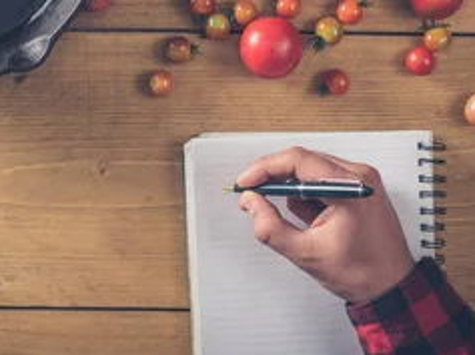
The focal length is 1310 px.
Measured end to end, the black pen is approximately 0.124 m.
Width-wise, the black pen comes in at 0.012 m.
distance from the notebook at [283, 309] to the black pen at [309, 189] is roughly 0.162 m
